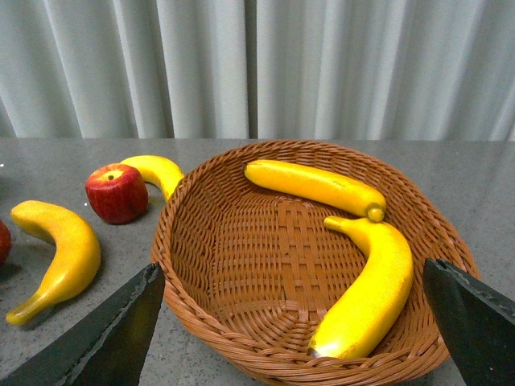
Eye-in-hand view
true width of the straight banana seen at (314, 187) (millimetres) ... 39
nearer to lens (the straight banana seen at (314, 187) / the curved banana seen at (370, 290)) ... curved banana
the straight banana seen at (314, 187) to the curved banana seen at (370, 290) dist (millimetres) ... 172
